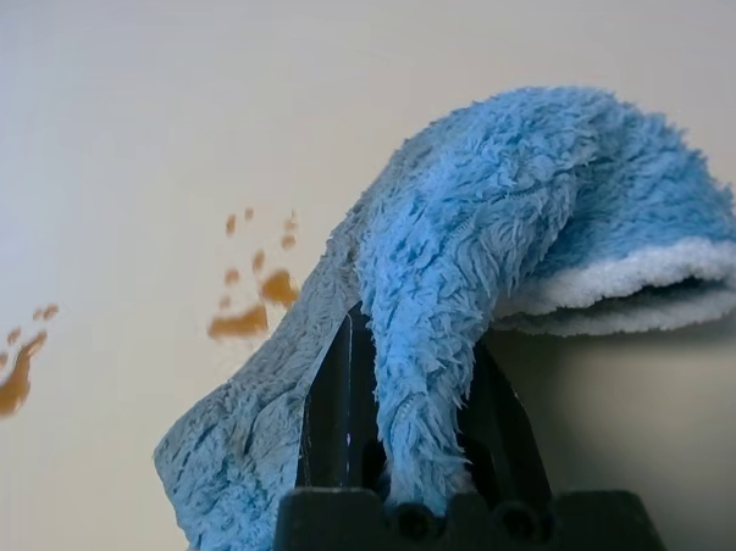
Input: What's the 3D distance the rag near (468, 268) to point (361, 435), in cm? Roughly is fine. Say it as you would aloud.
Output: Three centimetres
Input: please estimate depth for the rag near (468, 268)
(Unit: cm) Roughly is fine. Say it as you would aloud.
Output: Nine centimetres
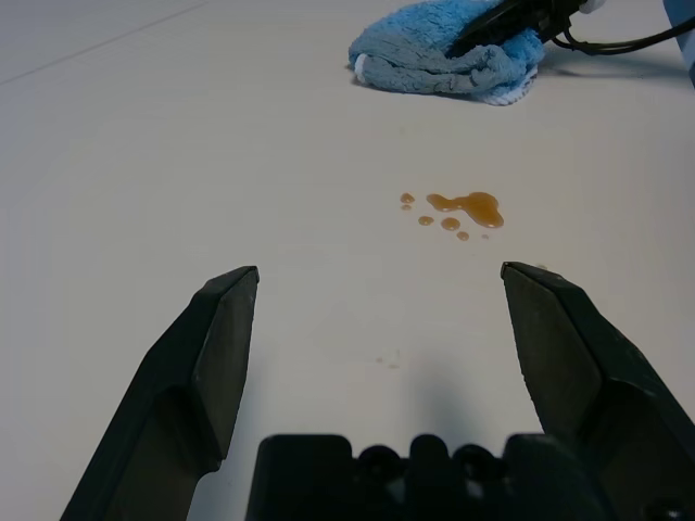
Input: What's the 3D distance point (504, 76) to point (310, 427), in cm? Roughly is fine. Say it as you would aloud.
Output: Thirty-three centimetres
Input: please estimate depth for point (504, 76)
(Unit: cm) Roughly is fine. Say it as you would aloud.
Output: Thirty-six centimetres
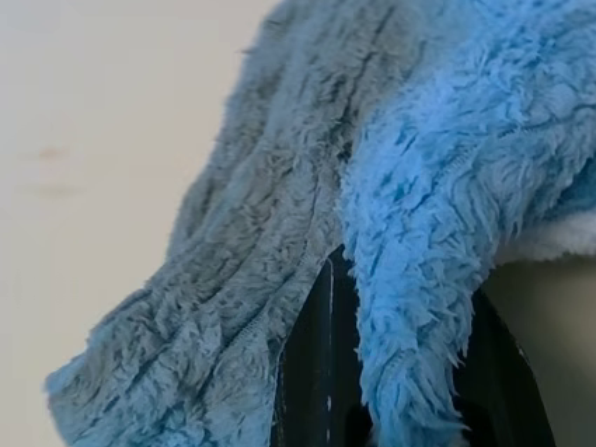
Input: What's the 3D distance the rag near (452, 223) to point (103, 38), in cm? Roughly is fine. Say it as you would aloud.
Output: Seventeen centimetres
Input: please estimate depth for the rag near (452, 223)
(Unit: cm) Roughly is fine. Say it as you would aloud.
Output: Nine centimetres
